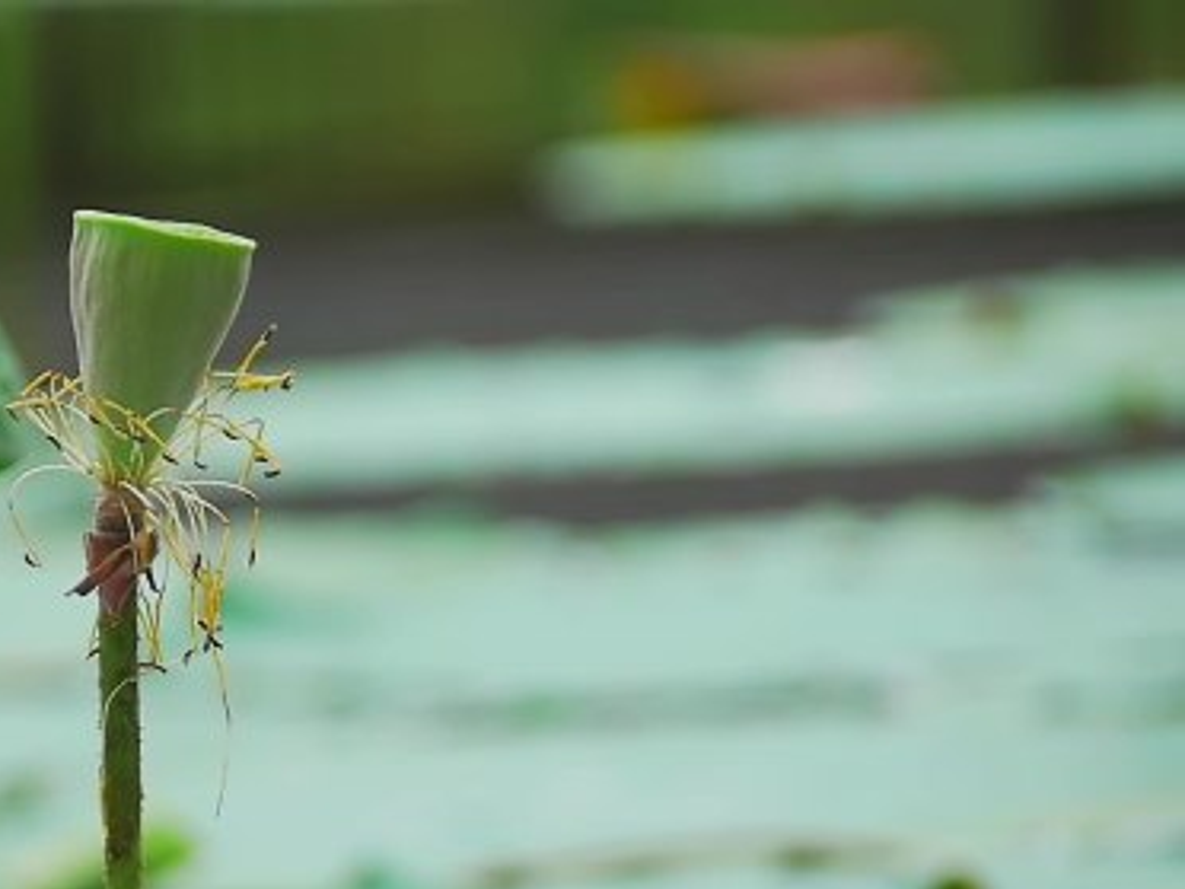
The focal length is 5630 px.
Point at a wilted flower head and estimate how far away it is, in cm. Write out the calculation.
Position in the image: (157, 415)
Endpoints: (148, 221), (160, 657)
Apparent size = √((160 - 148)² + (657 - 221)²) = 436 px
Physical size ≈ 11.5 cm
Distance from the camera = focal length · physical size / apparent size = 5630 · 11.5 / 436 = 148.5 cm
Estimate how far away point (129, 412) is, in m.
1.49
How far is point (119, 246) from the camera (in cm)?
148.0
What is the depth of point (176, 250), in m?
1.47
